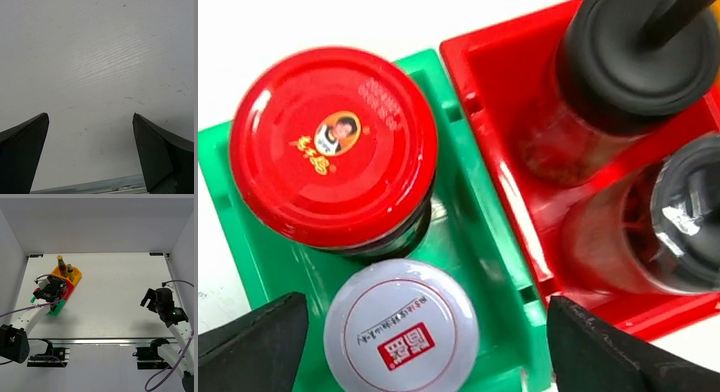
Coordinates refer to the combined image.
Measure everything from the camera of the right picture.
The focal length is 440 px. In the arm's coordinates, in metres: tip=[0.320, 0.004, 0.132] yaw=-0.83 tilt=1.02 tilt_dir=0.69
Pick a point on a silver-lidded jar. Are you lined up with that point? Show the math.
Silver-lidded jar: at (400, 338)
Where the gripper would land if it went straight down: (423, 304)
Error right in the picture ~ -0.008 m
Error up in the picture ~ -0.013 m
Picture right, in the arm's axes = (cos(yaw), sin(yaw)) = (cos(-0.83), sin(-0.83)) = (0.675, -0.738)
Picture up, in the arm's axes = (-sin(yaw), cos(yaw)) = (0.738, 0.675)
Move = error right * picture right + error up * picture up = -0.008 * (0.675, -0.738) + (-0.013) * (0.738, 0.675) = (-0.015, -0.003) m
Goal = tip + move = (0.320, 0.004) + (-0.015, -0.003) = (0.305, 0.001) m
Distance to move = sqrt((-0.015)**2 + (-0.003)**2) = 0.015 m
Lined up (within 0.02 m)? 0.015 < 0.02, so yes
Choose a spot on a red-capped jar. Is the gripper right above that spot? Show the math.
Red-capped jar: at (332, 147)
Where the gripper would land if it went straight down: (423, 304)
Error right in the picture ~ -0.030 m
Error up in the picture ~ 0.048 m
Picture right, in the arm's axes = (cos(yaw), sin(yaw)) = (cos(-0.83), sin(-0.83)) = (0.675, -0.738)
Picture up, in the arm's axes = (-sin(yaw), cos(yaw)) = (0.738, 0.675)
Move = error right * picture right + error up * picture up = -0.030 * (0.675, -0.738) + 0.048 * (0.738, 0.675) = (0.015, 0.055) m
Goal = tip + move = (0.320, 0.004) + (0.015, 0.055) = (0.335, 0.059) m
Distance to move = sqrt(0.015**2 + 0.055**2) = 0.057 m
Lined up (within 0.02 m)? 0.057 >= 0.02, so no
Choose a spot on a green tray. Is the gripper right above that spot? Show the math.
Green tray: at (262, 275)
Where the gripper would land if it went straight down: (423, 304)
Error right in the picture ~ -0.070 m
Error up in the picture ~ 0.012 m
Picture right, in the arm's axes = (cos(yaw), sin(yaw)) = (cos(-0.83), sin(-0.83)) = (0.675, -0.738)
Picture up, in the arm's axes = (-sin(yaw), cos(yaw)) = (0.738, 0.675)
Move = error right * picture right + error up * picture up = -0.070 * (0.675, -0.738) + 0.012 * (0.738, 0.675) = (-0.038, 0.060) m
Goal = tip + move = (0.320, 0.004) + (-0.038, 0.060) = (0.282, 0.064) m
Distance to move = sqrt((-0.038)**2 + 0.060**2) = 0.071 m
Lined up (within 0.02 m)? 0.071 >= 0.02, so no
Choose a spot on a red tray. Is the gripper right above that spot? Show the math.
Red tray: at (483, 107)
Where the gripper would land if it went straight down: (423, 304)
Error right in the picture ~ 0.028 m
Error up in the picture ~ 0.090 m
Picture right, in the arm's axes = (cos(yaw), sin(yaw)) = (cos(-0.83), sin(-0.83)) = (0.675, -0.738)
Picture up, in the arm's axes = (-sin(yaw), cos(yaw)) = (0.738, 0.675)
Move = error right * picture right + error up * picture up = 0.028 * (0.675, -0.738) + 0.090 * (0.738, 0.675) = (0.085, 0.040) m
Goal = tip + move = (0.320, 0.004) + (0.085, 0.040) = (0.405, 0.044) m
Distance to move = sqrt(0.085**2 + 0.040**2) = 0.094 m
Lined up (within 0.02 m)? 0.094 >= 0.02, so no
